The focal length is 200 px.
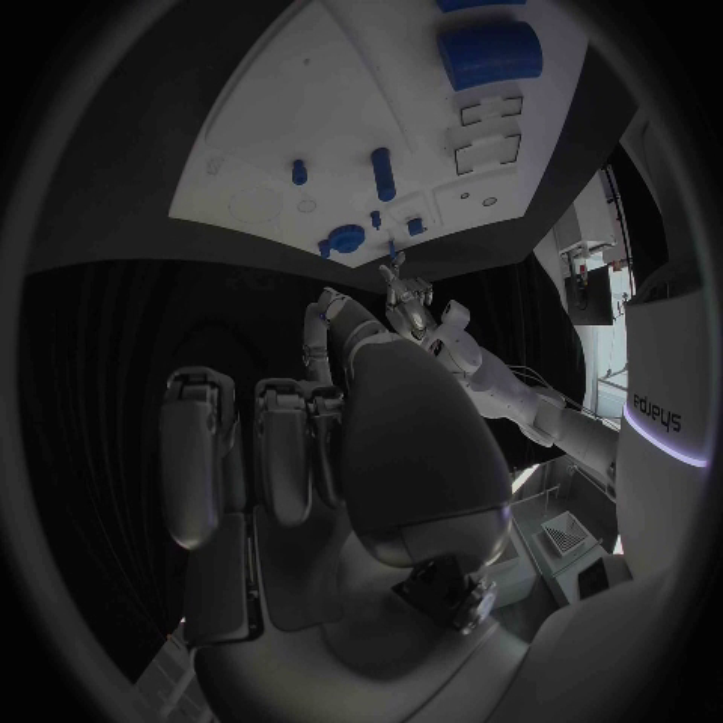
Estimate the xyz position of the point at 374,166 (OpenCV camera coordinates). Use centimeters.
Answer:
(1.6, -13.6, 14.7)

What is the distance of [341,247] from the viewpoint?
319 mm

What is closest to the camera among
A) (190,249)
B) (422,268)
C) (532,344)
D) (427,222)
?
(190,249)

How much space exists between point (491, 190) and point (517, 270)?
1.490 metres

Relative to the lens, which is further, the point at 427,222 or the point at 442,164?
the point at 427,222

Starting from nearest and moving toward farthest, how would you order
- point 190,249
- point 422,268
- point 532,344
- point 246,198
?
point 246,198 → point 190,249 → point 422,268 → point 532,344

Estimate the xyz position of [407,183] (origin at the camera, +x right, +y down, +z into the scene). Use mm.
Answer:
(63, -173, 207)

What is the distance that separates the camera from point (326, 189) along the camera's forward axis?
19.6cm

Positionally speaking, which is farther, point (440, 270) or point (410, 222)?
point (440, 270)

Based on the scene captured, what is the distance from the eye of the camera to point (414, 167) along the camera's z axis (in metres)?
0.182

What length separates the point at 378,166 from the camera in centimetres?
14.4

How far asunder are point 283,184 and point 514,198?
0.333 m

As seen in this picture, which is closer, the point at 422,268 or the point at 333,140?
the point at 333,140

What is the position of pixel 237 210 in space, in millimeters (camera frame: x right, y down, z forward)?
(-139, -140, 188)

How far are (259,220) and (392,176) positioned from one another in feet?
0.569

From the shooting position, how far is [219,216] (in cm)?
18.4

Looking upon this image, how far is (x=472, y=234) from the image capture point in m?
0.376

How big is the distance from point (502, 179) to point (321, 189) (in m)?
0.234

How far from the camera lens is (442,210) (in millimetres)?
266

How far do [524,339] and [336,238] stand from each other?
5.924 feet

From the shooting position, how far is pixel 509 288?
4.239ft

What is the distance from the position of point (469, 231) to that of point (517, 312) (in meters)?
1.441

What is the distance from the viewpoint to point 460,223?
0.315m
